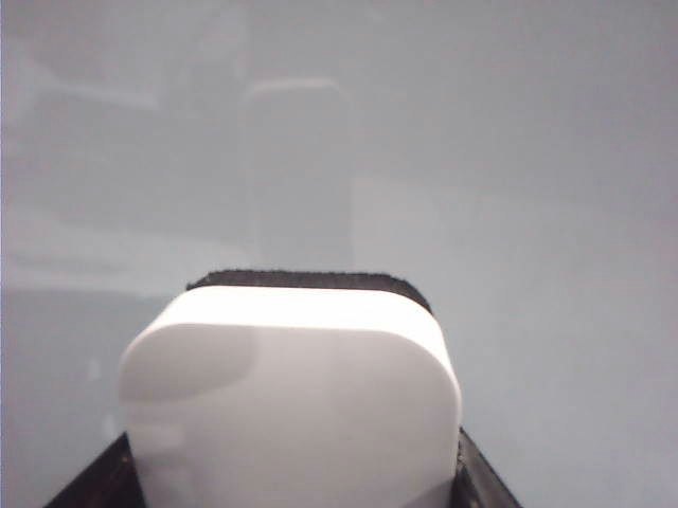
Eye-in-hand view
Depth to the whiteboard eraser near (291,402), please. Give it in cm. Estimated at 8.5 cm.
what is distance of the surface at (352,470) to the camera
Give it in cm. I'd say 9.0 cm.
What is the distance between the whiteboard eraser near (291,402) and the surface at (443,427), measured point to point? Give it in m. Looks like 0.027 m.
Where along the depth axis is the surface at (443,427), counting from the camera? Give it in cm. 8.5 cm or so.
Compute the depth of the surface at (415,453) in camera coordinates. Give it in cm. It's about 8.6 cm away.
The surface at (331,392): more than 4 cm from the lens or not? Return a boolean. True
